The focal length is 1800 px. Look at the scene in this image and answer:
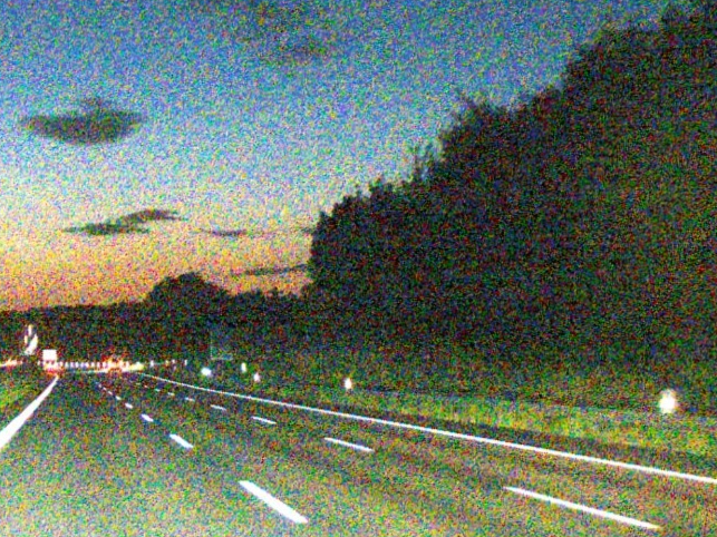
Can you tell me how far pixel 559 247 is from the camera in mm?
68993

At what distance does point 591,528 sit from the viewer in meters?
18.7

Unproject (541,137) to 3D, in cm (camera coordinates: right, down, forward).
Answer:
(689, -474, 7094)

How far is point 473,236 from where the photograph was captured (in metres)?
73.0

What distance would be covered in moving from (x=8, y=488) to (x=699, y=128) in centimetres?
3115

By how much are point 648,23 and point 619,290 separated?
11.3 meters

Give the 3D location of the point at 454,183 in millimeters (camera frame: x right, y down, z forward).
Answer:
(3974, -3415, 77366)

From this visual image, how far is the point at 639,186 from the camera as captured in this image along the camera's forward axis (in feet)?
167

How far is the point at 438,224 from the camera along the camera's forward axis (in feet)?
247

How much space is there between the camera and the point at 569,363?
70.0 m

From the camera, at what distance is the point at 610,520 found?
19705 mm

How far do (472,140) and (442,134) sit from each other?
6.20 ft

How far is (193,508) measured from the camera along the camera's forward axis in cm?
2001

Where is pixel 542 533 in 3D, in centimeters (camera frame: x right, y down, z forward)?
(179, 249, 1799)

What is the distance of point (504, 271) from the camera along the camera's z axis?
68.8 meters
